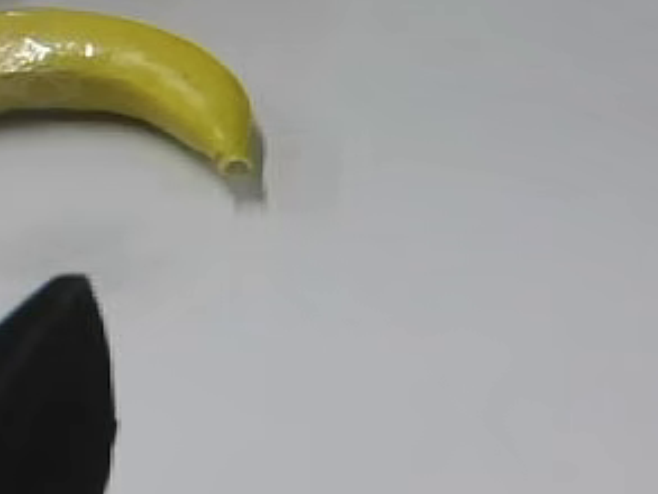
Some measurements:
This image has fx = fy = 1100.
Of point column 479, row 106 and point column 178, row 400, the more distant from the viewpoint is point column 479, row 106.
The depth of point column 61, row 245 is 38.8 cm.
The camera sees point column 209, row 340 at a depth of 37.1 cm.
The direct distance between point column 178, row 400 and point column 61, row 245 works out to 7.1 cm.
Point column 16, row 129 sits 41.3 cm from the camera.
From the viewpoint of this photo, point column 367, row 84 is 43.0 cm away.
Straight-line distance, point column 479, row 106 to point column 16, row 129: 17.4 cm.
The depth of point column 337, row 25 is 44.6 cm.
